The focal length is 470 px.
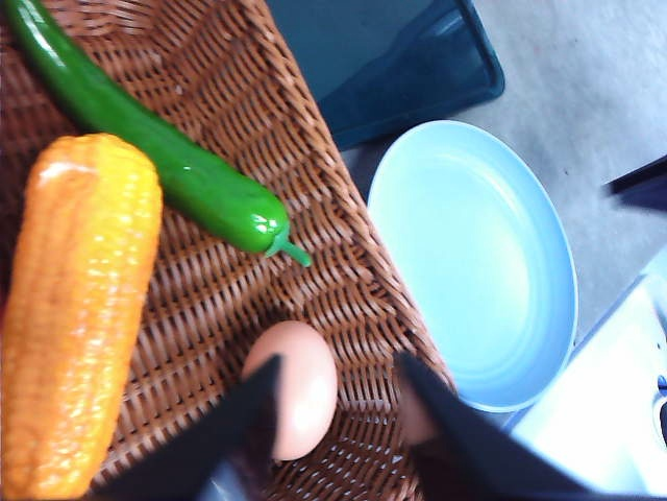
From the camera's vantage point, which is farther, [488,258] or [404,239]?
[488,258]

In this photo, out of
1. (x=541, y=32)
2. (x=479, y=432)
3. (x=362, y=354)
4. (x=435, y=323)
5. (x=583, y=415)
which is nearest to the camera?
(x=479, y=432)

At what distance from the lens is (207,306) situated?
0.233m

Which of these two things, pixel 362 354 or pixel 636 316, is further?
pixel 636 316

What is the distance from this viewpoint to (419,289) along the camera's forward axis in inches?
12.63

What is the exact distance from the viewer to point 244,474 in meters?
0.088

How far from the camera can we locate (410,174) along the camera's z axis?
0.344 meters

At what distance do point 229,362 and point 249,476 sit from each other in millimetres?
147

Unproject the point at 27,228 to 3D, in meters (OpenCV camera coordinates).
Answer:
(-0.114, -0.008, 0.170)

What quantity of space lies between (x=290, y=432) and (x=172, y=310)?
79 mm

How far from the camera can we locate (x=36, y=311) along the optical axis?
0.513 ft

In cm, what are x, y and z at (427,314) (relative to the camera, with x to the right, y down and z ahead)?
(5.5, 4.4, 31.9)

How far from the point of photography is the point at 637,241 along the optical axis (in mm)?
500

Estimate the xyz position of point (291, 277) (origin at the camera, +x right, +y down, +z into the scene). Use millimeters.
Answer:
(-29, 14, 247)

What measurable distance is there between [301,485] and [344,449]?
0.028 m

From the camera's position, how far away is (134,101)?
0.213 metres

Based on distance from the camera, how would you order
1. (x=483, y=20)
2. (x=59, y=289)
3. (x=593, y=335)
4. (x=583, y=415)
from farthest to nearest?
(x=483, y=20) > (x=593, y=335) > (x=583, y=415) > (x=59, y=289)

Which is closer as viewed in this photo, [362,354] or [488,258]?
[362,354]

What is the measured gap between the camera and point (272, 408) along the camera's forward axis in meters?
0.106

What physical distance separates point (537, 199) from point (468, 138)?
0.270 feet

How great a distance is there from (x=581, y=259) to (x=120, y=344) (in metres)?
0.398

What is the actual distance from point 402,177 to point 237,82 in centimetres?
14.4

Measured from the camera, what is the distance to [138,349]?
0.211 meters
